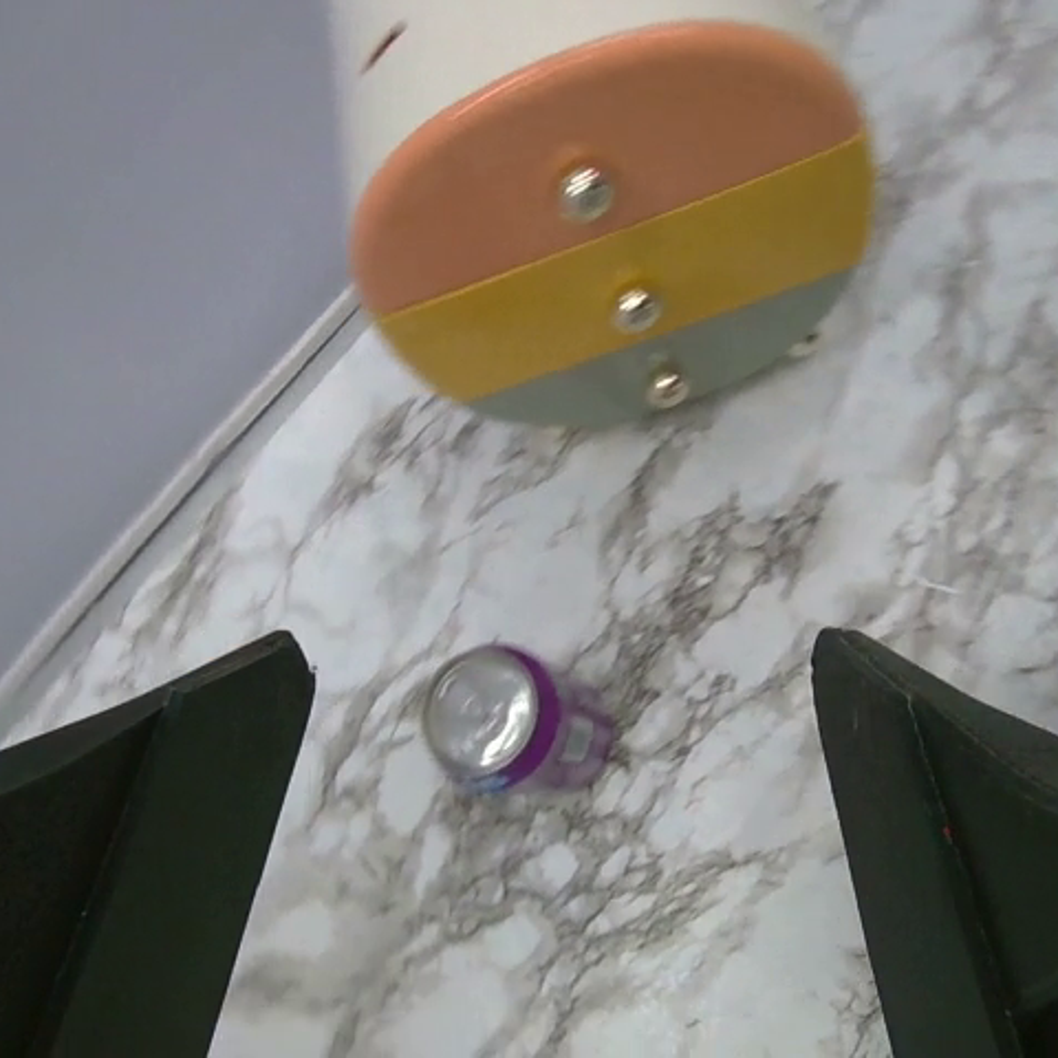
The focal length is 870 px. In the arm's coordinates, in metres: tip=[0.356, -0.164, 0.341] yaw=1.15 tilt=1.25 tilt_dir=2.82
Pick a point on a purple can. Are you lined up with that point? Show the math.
Purple can: pixel (508, 721)
Spot straight below the gripper: (760, 793)
Offset right in the picture ≈ -0.093 m
Offset up in the picture ≈ 0.023 m
Picture right, in the arm's axes = (cos(yaw), sin(yaw)) = (cos(1.15), sin(1.15)) = (0.408, 0.913)
Picture up, in the arm's axes = (-sin(yaw), cos(yaw)) = (-0.913, 0.408)
Move = offset right · picture right + offset up · picture up = -0.093 · (0.408, 0.913) + 0.023 · (-0.913, 0.408) = (-0.059, -0.076) m
New position = tip + move = (0.356, -0.164) + (-0.059, -0.076) = (0.297, -0.240) m
Length of the move = √((-0.059)² + (-0.076)²) = 0.096 m
Lined up (within 0.02 m)? 0.096 ≥ 0.02, so no
